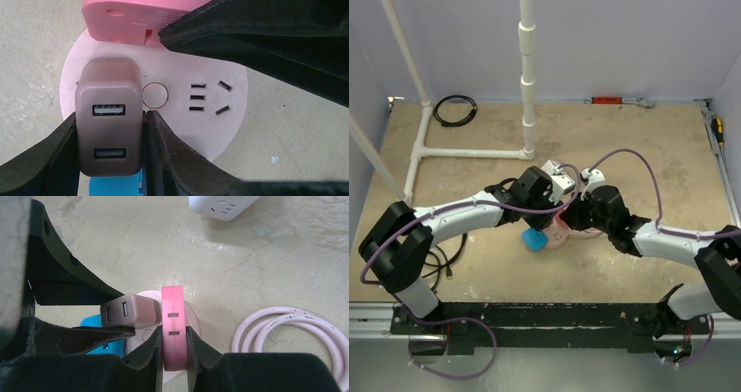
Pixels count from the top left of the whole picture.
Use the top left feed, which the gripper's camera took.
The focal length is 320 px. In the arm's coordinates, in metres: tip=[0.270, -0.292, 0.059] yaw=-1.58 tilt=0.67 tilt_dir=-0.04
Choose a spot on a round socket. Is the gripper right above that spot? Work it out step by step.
Round socket: pixel (197, 124)
Spot straight below the gripper: (117, 115)
Gap right in the picture ≈ 0.043 m
Gap up in the picture ≈ -0.013 m
Picture right, in the arm's axes = (cos(yaw), sin(yaw)) = (cos(-1.58), sin(-1.58)) = (-0.009, -1.000)
Picture up, in the arm's axes = (-sin(yaw), cos(yaw)) = (1.000, -0.009)
Move = gap right × picture right + gap up × picture up = 0.043 × (-0.009, -1.000) + (-0.013) × (1.000, -0.009) = (-0.013, -0.043) m
Goal = tip + move = (0.270, -0.292) + (-0.013, -0.043) = (0.257, -0.335) m
Length of the move = √((-0.013)² + (-0.043)²) = 0.045 m
Lined up (within 0.02 m)? 0.045 ≥ 0.02, so no
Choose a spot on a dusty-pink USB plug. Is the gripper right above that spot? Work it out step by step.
Dusty-pink USB plug: pixel (109, 105)
Spot straight below the gripper: (117, 115)
Gap right in the picture ≈ -0.002 m
Gap up in the picture ≈ 0.013 m
Picture right, in the arm's axes = (cos(yaw), sin(yaw)) = (cos(-1.58), sin(-1.58)) = (-0.009, -1.000)
Picture up, in the arm's axes = (-sin(yaw), cos(yaw)) = (1.000, -0.009)
Move = gap right × picture right + gap up × picture up = -0.002 × (-0.009, -1.000) + 0.013 × (1.000, -0.009) = (0.013, 0.002) m
Goal = tip + move = (0.270, -0.292) + (0.013, 0.002) = (0.283, -0.290) m
Length of the move = √(0.013² + 0.002²) = 0.013 m
Lined up (within 0.02 m)? 0.013 < 0.02, so yes
